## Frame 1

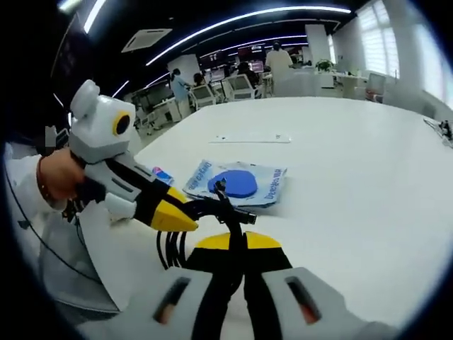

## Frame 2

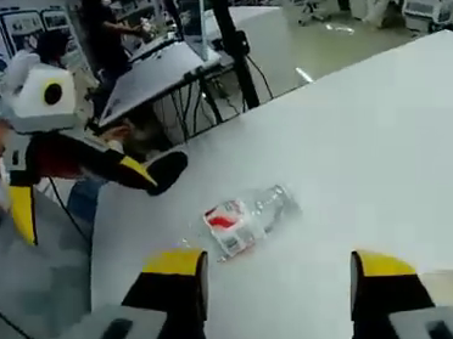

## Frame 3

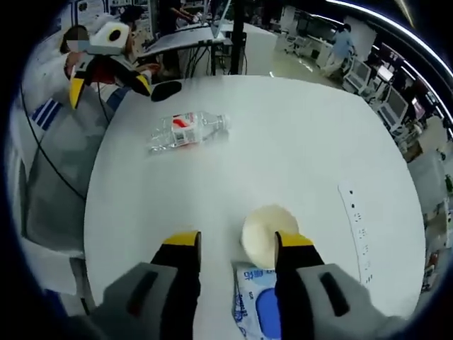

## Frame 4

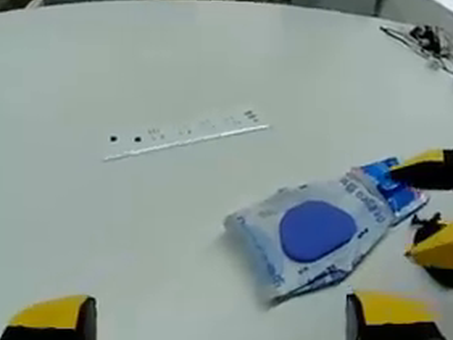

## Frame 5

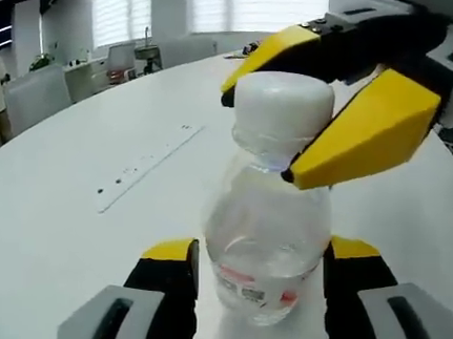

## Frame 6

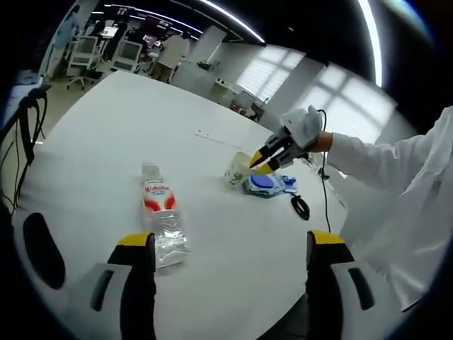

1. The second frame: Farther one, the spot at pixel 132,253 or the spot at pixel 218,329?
The spot at pixel 132,253 is the farther one.
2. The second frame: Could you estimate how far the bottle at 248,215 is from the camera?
0.9 feet.
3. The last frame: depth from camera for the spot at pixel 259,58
It's about 11.9 feet away.
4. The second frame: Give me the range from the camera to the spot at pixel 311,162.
Close to 1.2 feet.
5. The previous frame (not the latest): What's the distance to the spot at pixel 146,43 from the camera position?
Close to 8.9 feet.
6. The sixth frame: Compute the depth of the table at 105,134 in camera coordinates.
It's about 0.8 feet away.
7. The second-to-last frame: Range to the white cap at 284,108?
Roughly 0.2 feet from the viewpoint.
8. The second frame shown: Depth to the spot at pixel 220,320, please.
0.8 feet.
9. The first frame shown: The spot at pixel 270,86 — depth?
9.1 feet or so.
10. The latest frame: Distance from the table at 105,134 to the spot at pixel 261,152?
approx 1.3 feet
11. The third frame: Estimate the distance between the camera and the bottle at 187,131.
About 0.8 feet from the camera.
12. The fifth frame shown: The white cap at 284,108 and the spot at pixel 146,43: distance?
My estimate is 11.2 feet.
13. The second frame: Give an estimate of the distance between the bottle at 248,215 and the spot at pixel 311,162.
About 0.5 feet apart.
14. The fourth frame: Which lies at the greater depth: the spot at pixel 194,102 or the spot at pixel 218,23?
The spot at pixel 218,23 is the farther one.
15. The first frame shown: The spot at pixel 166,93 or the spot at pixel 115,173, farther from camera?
I'd go with the spot at pixel 166,93.
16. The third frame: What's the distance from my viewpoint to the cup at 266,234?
That's 0.5 feet.
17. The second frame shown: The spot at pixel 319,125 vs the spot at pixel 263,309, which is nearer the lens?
The spot at pixel 263,309 is the nearer one.
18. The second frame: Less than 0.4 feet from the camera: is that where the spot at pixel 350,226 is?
Nope
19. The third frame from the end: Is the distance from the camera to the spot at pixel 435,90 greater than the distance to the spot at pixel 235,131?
Yep
